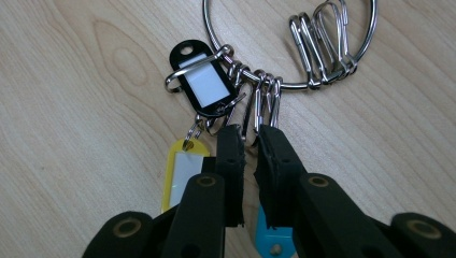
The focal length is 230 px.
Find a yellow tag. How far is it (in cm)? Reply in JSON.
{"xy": [184, 165], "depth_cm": 11.7}
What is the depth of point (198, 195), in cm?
6.4
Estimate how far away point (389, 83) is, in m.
0.12
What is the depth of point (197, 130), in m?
0.12
